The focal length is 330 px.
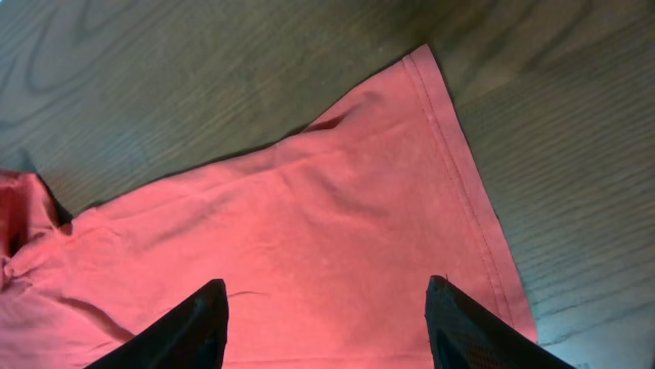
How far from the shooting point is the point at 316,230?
10.44 inches

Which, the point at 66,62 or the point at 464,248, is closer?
the point at 464,248

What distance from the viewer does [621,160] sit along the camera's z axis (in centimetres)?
18.9

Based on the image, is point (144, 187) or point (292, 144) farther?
point (144, 187)

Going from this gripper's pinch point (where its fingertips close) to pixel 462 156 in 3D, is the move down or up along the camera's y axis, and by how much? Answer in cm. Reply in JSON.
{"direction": "up", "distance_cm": 5.3}

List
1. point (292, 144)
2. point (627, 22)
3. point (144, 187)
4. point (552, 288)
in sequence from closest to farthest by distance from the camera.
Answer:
point (627, 22) < point (552, 288) < point (292, 144) < point (144, 187)

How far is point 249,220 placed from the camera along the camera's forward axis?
287 millimetres

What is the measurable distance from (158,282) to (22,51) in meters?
0.312

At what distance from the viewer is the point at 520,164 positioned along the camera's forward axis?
0.683ft

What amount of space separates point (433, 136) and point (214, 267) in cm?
22.2

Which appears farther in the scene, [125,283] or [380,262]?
[125,283]

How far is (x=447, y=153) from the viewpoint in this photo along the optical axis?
224mm

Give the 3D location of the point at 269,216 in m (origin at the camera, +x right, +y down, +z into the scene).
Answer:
(-0.046, 0.028, 0.279)

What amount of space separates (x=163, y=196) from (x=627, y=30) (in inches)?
14.40

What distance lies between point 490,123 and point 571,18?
0.071 meters

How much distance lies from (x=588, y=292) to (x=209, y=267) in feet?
0.954

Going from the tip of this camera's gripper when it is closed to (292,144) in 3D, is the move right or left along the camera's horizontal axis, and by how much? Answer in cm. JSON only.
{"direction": "left", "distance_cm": 2.5}

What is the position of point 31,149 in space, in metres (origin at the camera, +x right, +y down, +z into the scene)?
(-0.350, -0.040, 0.392)

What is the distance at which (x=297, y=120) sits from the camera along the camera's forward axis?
26.2 cm

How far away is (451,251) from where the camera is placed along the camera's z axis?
22.9cm

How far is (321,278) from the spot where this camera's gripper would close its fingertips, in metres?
0.178

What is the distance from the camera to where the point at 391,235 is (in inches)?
9.59

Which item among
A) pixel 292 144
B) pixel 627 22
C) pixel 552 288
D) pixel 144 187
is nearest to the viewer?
pixel 627 22

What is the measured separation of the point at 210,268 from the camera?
30.9cm

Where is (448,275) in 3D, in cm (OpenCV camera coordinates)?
(8.7, 6.4, 23.1)

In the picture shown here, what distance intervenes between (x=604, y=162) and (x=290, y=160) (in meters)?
0.204

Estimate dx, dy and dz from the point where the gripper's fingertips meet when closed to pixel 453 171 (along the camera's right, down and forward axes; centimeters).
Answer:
(8.7, -4.2, 12.9)
